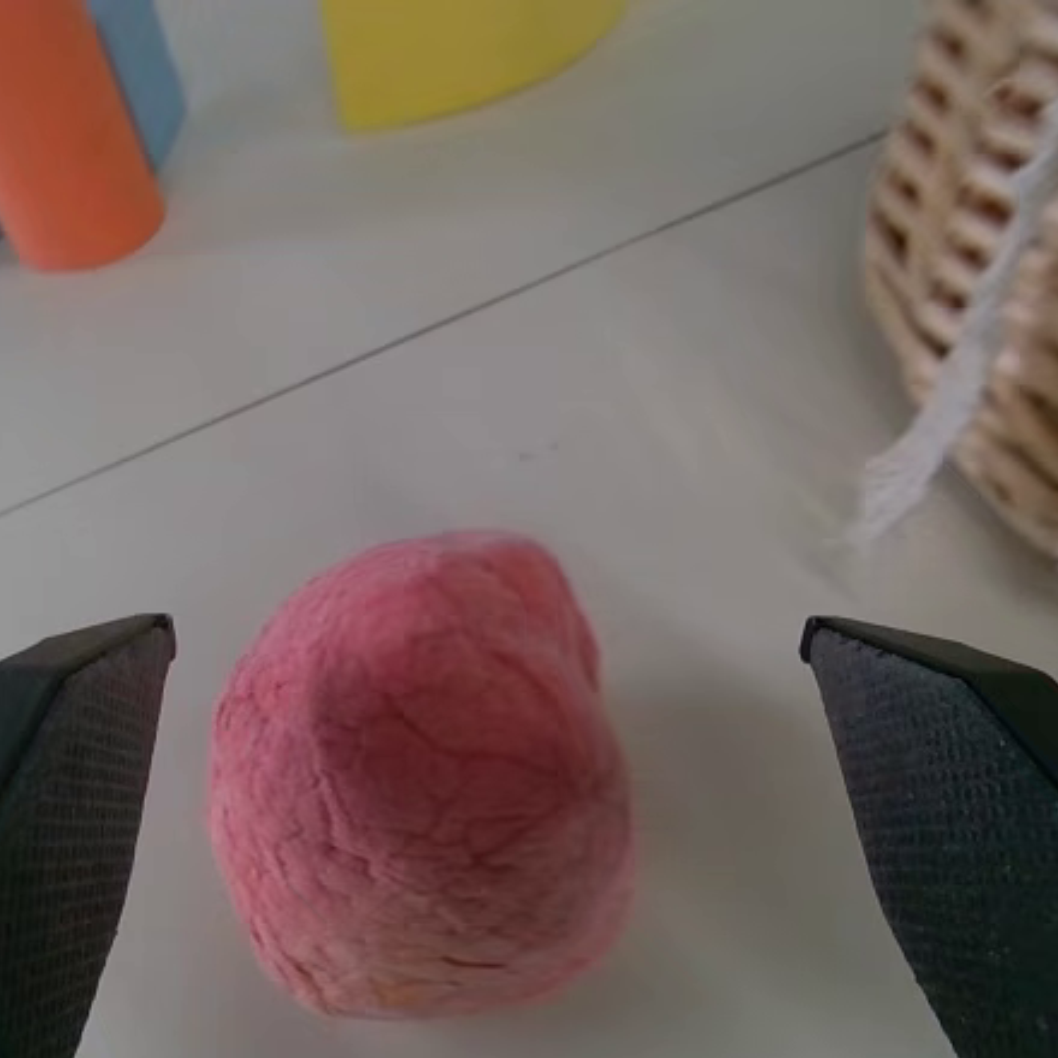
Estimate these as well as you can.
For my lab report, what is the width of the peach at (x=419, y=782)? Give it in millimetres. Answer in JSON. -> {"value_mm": 54}
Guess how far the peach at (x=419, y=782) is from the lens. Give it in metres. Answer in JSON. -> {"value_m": 0.111}
